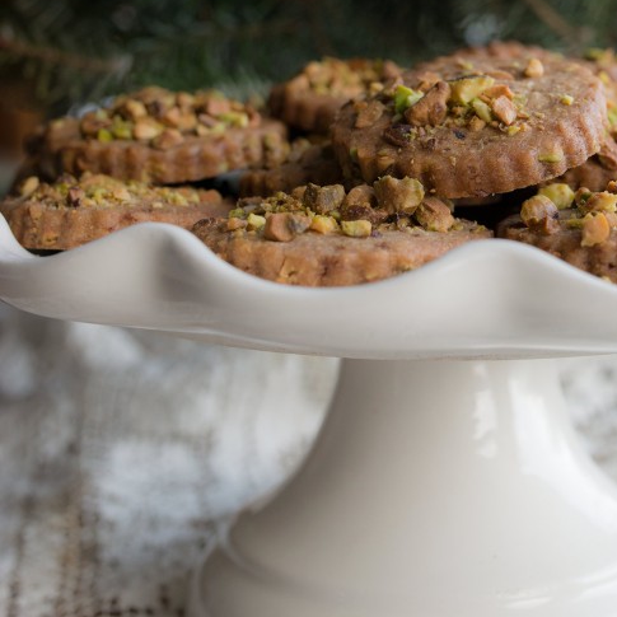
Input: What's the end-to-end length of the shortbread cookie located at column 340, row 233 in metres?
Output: My estimate is 0.062 m.
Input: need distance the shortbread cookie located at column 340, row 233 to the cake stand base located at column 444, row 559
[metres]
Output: Best guess: 0.114 m.
